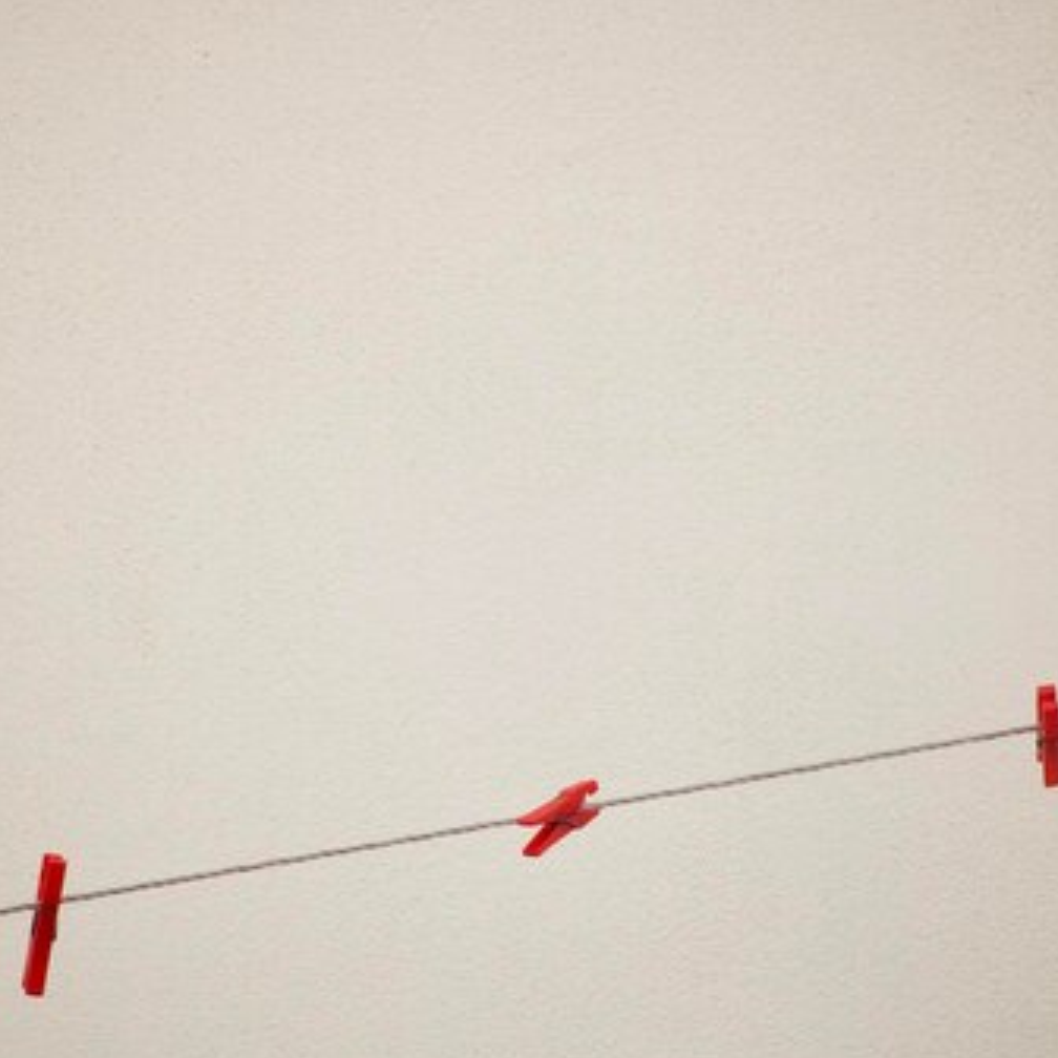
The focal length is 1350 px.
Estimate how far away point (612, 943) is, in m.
0.92
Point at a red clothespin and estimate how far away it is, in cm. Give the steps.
Position in the image: (45, 924)
Edge pixels: (33, 993), (55, 854)
Size in pixels = sqrt((55 - 33)^2 + (993 - 854)^2) = 141 px
True size ≈ 7.2 cm
Distance = focal length * true size / size in pixels = 1350 * 7.2 / 141 = 68.9 cm
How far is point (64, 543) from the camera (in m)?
0.87
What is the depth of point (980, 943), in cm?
92.4
